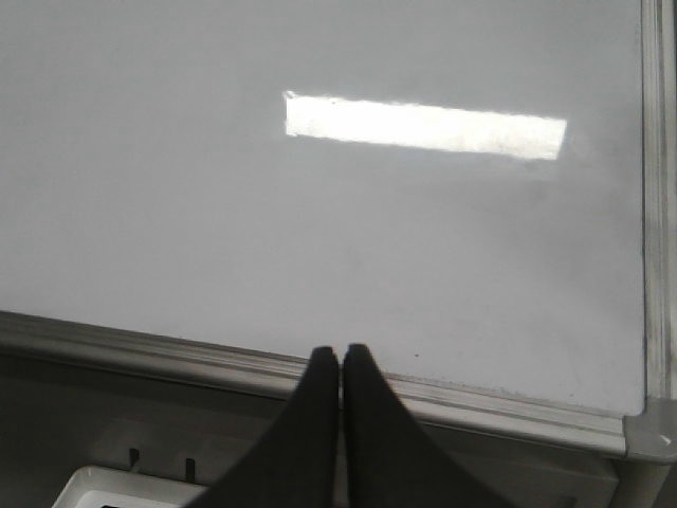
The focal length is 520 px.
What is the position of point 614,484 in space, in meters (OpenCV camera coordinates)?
(0.140, 0.124, 0.270)

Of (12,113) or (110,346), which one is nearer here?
(110,346)

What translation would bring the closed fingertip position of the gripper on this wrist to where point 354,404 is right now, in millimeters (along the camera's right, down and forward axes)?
(1, -4, -29)

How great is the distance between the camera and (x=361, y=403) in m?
0.088

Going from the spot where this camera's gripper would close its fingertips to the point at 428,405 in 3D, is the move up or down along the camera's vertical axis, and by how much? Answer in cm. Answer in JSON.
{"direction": "down", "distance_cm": 5.0}

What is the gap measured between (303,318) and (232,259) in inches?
2.07

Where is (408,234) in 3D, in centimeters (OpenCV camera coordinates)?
(3.8, -0.5, 29.3)

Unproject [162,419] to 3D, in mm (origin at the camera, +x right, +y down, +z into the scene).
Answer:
(-110, 108, 319)

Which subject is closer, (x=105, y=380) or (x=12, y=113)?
(x=105, y=380)

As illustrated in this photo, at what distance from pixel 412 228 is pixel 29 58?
0.265 meters

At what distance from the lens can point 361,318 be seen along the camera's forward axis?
0.923 feet

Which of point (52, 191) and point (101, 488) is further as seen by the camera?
point (101, 488)

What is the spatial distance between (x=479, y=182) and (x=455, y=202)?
1.9 cm

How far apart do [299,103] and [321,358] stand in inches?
9.38

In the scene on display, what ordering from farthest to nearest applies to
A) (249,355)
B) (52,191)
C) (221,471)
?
1. (221,471)
2. (52,191)
3. (249,355)

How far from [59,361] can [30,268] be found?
0.057 m

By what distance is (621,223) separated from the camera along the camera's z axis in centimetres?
29.0

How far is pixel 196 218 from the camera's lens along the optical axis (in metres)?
0.300

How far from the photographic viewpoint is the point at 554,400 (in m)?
0.264

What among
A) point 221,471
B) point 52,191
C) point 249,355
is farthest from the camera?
point 221,471

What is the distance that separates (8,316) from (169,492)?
177mm

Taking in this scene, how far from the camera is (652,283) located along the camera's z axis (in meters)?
0.279

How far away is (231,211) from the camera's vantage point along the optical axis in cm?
30.0

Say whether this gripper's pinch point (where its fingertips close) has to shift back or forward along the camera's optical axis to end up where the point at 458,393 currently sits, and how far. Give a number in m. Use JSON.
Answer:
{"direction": "forward", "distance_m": 0.148}

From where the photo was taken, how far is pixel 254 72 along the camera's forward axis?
32.4 cm

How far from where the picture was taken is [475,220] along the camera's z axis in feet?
0.965

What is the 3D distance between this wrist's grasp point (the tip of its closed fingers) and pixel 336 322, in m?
0.164
